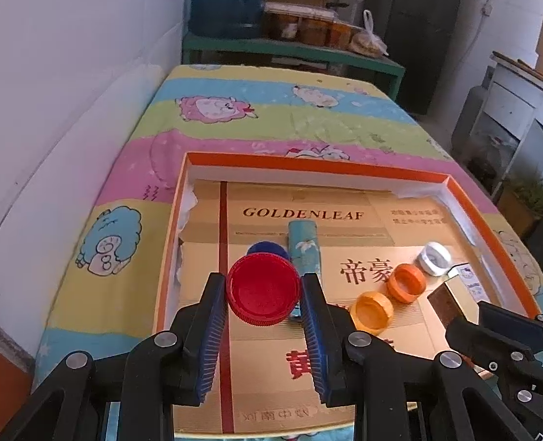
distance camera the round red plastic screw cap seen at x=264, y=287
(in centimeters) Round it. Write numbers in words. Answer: twelve centimetres
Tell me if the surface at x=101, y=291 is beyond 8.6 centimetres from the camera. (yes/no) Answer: yes
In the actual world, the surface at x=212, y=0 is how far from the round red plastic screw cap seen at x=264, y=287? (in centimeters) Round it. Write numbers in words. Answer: one hundred two centimetres
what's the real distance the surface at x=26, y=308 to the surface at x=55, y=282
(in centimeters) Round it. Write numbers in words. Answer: four centimetres
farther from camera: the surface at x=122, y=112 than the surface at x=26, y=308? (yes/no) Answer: yes
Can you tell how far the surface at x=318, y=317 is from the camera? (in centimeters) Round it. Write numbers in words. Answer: nine centimetres
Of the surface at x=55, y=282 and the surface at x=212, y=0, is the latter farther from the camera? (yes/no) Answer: yes
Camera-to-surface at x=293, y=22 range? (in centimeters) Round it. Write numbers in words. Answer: ninety centimetres
